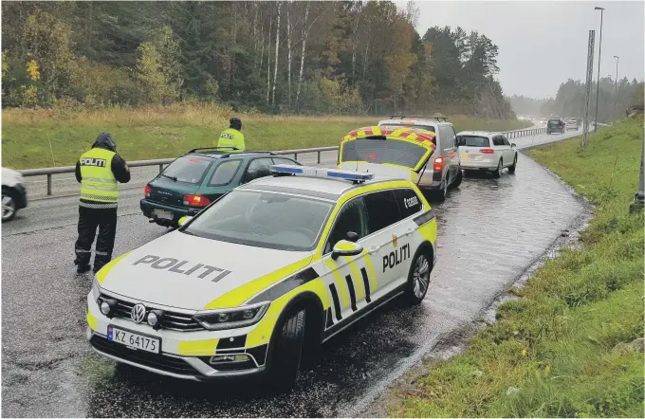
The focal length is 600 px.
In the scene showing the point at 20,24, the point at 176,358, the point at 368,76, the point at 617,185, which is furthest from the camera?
the point at 368,76

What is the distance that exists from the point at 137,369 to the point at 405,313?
329 centimetres

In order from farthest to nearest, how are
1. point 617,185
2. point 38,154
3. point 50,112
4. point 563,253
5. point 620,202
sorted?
point 50,112 → point 38,154 → point 617,185 → point 620,202 → point 563,253

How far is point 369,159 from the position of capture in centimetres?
1298

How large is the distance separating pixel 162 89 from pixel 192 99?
220 cm

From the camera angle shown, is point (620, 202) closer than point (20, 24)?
Yes

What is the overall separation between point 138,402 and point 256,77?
4940 cm

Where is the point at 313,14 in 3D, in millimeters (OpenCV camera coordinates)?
(-846, -18306, 56094)

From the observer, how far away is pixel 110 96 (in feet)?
138

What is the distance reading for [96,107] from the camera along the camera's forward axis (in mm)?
30938

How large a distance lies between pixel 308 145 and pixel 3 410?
33919 millimetres

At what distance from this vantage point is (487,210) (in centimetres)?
1484

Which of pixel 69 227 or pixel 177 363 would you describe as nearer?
pixel 177 363

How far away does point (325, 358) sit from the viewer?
5.51 meters

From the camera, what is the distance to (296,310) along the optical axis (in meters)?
4.68

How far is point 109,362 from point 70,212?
7977 mm

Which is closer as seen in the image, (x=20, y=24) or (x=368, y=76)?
(x=20, y=24)

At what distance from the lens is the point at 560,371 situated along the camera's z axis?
499cm

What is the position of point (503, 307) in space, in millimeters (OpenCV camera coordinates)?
(2185, 1187, 7223)

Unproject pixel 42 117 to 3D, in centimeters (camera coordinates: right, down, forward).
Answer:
(-1200, -396, 2558)

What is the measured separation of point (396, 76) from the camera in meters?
74.5

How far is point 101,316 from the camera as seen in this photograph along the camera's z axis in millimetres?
4527

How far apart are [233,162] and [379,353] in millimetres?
5453
